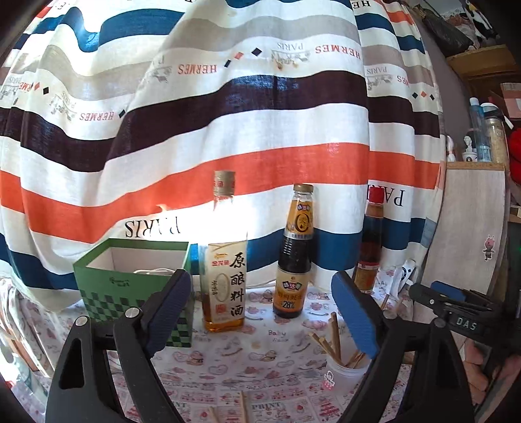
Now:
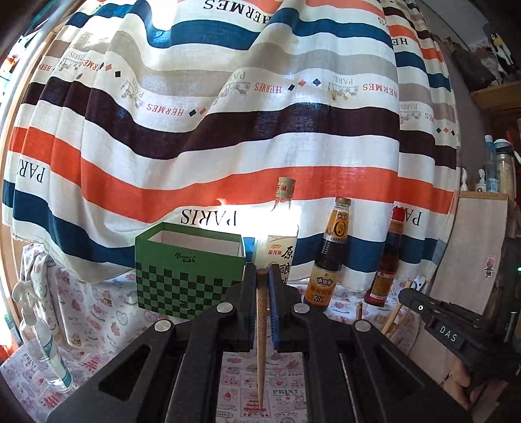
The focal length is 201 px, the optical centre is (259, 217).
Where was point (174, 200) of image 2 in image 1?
[111, 215]
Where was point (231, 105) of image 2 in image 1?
[150, 96]
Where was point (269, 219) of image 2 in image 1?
[211, 222]
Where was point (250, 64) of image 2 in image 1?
[171, 45]
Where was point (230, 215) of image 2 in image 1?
[172, 222]
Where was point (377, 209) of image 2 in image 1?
[348, 192]
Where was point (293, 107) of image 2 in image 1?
[229, 85]
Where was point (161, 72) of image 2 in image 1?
[91, 76]
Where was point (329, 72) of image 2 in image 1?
[272, 39]
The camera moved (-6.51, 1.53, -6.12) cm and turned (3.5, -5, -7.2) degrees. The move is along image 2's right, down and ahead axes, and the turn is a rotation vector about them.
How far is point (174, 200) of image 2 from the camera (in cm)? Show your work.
In image 1: (111, 215)
Lens distortion: too large to triangulate
Depth by eye ≈ 34.5 cm
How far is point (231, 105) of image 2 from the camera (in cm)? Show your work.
In image 1: (150, 96)
Lens distortion: too large to triangulate
Depth by eye ≈ 29.5 cm
